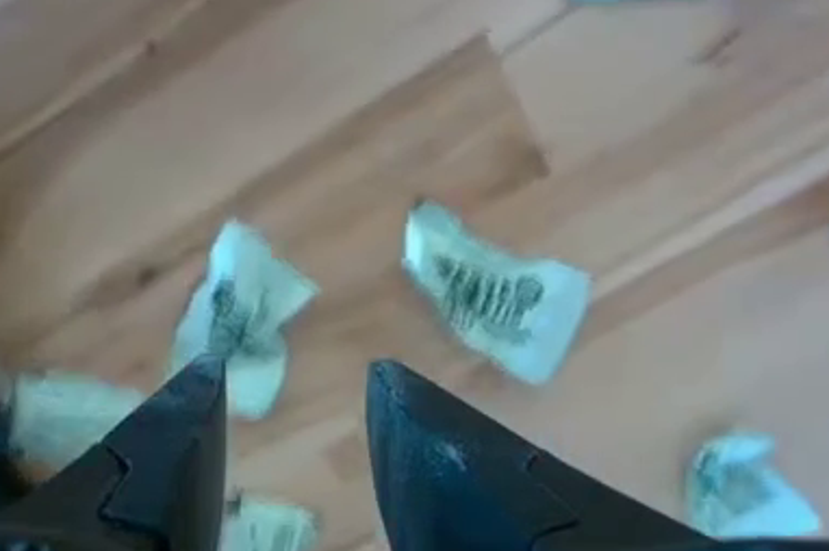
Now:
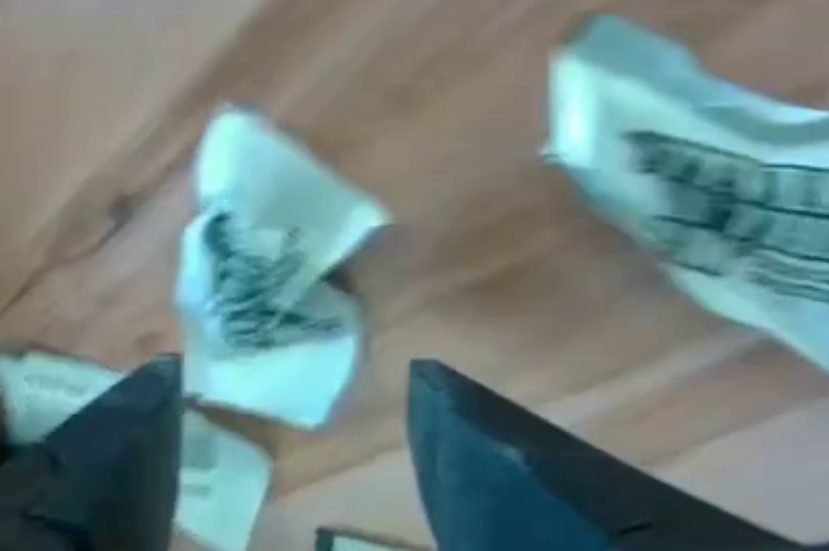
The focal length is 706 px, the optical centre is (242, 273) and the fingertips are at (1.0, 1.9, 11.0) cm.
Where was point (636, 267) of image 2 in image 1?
[431, 323]
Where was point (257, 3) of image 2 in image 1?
[263, 169]
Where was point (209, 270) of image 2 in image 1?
[210, 318]
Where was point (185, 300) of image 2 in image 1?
[189, 337]
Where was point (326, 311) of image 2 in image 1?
[275, 346]
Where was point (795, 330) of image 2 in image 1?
[498, 355]
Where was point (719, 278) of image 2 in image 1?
[469, 329]
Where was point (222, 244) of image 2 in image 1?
[221, 303]
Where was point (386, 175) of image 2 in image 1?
[317, 268]
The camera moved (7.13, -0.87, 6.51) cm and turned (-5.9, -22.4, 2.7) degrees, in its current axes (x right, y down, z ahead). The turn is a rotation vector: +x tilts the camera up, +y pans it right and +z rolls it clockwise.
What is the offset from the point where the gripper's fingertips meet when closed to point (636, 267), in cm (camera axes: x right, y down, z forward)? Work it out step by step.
Match in image 1: (431, 323)
Lens distortion: small
Without the rotation = (431, 323) rotated by (5.9, 22.4, -2.7) degrees = (782, 234)
Shift in x = 782 - 636 = 146 px
Pixels from centre = 782 - 242 = 540 px
Depth = (focal length * move right - pixels from centre * move ahead) / shift = (706 * 7.13 - 540 * 6.51) / 146 = (5033.78 - 3515.4) / 146 = 1518.38 / 146 = 10.4 cm
Right of the camera = (x - centre x) * depth / focal length = (636 - 242) * 10.4 / 706 = 5.8 cm
Down from the camera = (y - centre y) * depth / focal length = (267 - 273) * 10.4 / 706 = -0.1 cm
From the fingertips = (right, down, depth) - fingertips = (5.8, -0.1, 10.4) - (1.0, 1.9, 11.0) = (4.8, -2.0, -0.6) cm
Between the fingers? no
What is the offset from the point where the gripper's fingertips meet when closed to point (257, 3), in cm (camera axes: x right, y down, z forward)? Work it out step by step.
Match in image 1: (263, 169)
Lens distortion: small
Without the rotation = (263, 169) rotated by (5.9, 22.4, -2.7) degrees = (554, 71)
Shift in x = 554 - 257 = 297 px
Pixels from centre = 554 - 242 = 312 px
Depth = (focal length * move right - pixels from centre * move ahead) / shift = (706 * 7.13 - 312 * 6.51) / 297 = (5033.78 - 2031.12) / 297 = 3002.66 / 297 = 10.1 cm
Right of the camera = (x - centre x) * depth / focal length = (257 - 242) * 10.1 / 706 = 0.2 cm
Down from the camera = (y - centre y) * depth / focal length = (3 - 273) * 10.1 / 706 = -3.9 cm
From the fingertips = (right, down, depth) - fingertips = (0.2, -3.9, 10.1) - (1.0, 1.9, 11.0) = (-0.8, -5.8, -0.9) cm
Between the fingers? no
